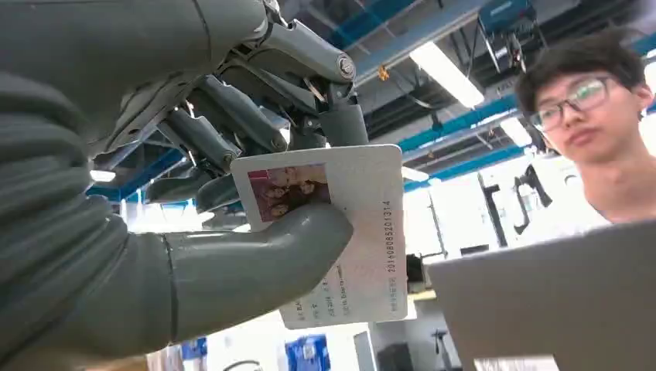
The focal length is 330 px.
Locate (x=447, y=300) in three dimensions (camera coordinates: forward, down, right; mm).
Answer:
(301, 103, 104)

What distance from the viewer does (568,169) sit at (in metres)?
1.597

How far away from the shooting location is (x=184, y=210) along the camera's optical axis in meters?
4.307

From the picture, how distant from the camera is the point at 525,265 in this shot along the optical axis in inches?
10.36

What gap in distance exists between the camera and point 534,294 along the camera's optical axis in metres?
0.261

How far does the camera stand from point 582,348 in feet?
0.811

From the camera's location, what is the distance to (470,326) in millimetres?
293

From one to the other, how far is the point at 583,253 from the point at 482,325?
102mm

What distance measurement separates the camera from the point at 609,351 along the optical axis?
238mm

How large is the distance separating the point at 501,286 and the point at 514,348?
5.4 centimetres

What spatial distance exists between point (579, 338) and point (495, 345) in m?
0.062

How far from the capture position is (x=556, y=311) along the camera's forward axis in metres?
0.254

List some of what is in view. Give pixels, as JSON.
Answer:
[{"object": "card", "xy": [367, 233]}]

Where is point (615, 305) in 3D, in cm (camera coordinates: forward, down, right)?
(23.4, 8.5, 20.1)

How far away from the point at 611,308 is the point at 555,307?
0.112 ft
